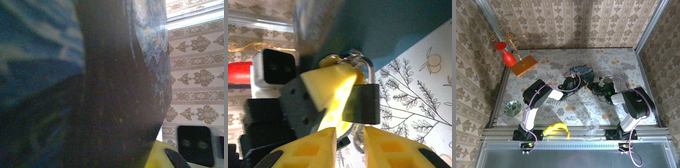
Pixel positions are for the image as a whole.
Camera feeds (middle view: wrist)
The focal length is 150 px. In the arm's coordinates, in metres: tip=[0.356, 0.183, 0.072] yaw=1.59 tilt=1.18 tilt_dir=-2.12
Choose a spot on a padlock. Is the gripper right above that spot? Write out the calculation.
Padlock: pixel (361, 103)
Where the gripper would land: (414, 123)
Gap right in the picture ≈ -0.005 m
Gap up in the picture ≈ 0.019 m
Picture right, in the arm's axes = (cos(yaw), sin(yaw)) = (cos(1.59), sin(1.59)) = (-0.019, 1.000)
Picture up, in the arm's axes = (-sin(yaw), cos(yaw)) = (-1.000, -0.019)
Move = gap right · picture right + gap up · picture up = -0.005 · (-0.019, 1.000) + 0.019 · (-1.000, -0.019) = (-0.019, -0.005) m
Target = tip + move = (0.356, 0.183) + (-0.019, -0.005) = (0.337, 0.178) m
Distance to move = √((-0.019)² + (-0.005)²) = 0.01965 m
Lined up (within 0.02 m)? 0.01965 < 0.02, so yes
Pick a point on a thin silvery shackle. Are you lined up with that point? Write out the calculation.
Thin silvery shackle: pixel (369, 72)
Where the gripper would land: (414, 123)
Gap right in the picture ≈ 0.001 m
Gap up in the picture ≈ 0.041 m
Picture right, in the arm's axes = (cos(yaw), sin(yaw)) = (cos(1.59), sin(1.59)) = (-0.019, 1.000)
Picture up, in the arm's axes = (-sin(yaw), cos(yaw)) = (-1.000, -0.019)
Move = gap right · picture right + gap up · picture up = 0.001 · (-0.019, 1.000) + 0.041 · (-1.000, -0.019) = (-0.041, 0.000) m
Target = tip + move = (0.356, 0.183) + (-0.041, 0.000) = (0.315, 0.183) m
Distance to move = √((-0.041)² + 0.000²) = 0.041 m
Lined up (within 0.02 m)? 0.041 ≥ 0.02, so no
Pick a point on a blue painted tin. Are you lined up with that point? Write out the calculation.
Blue painted tin: pixel (395, 19)
Where the gripper would land: (414, 123)
Gap right in the picture ≈ 0.026 m (as if seen from straight overhead; perspective puts the point's pixel left of the landing spot)
Gap up in the picture ≈ 0.069 m
Picture right, in the arm's axes = (cos(yaw), sin(yaw)) = (cos(1.59), sin(1.59)) = (-0.019, 1.000)
Picture up, in the arm's axes = (-sin(yaw), cos(yaw)) = (-1.000, -0.019)
Move = gap right · picture right + gap up · picture up = 0.026 · (-0.019, 1.000) + 0.069 · (-1.000, -0.019) = (-0.069, 0.025) m
Target = tip + move = (0.356, 0.183) + (-0.069, 0.025) = (0.287, 0.208) m
Distance to move = √((-0.069)² + 0.025²) = 0.073 m
Lined up (within 0.02 m)? 0.073 ≥ 0.02, so no
